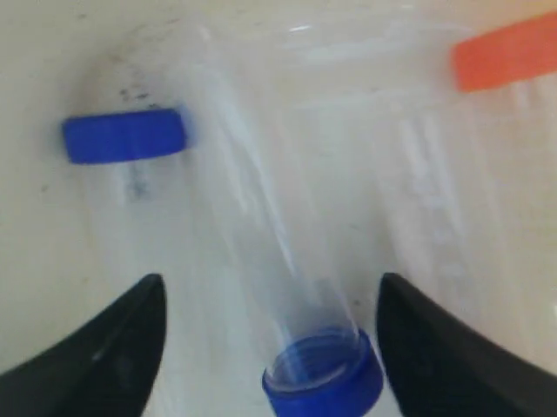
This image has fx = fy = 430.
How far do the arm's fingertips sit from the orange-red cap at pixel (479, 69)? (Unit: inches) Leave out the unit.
3.2
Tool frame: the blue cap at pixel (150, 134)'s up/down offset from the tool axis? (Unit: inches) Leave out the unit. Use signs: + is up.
1.7
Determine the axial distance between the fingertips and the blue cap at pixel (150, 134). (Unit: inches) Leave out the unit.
0.7
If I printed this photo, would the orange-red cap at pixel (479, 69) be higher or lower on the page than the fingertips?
higher
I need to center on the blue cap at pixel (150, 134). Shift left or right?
left
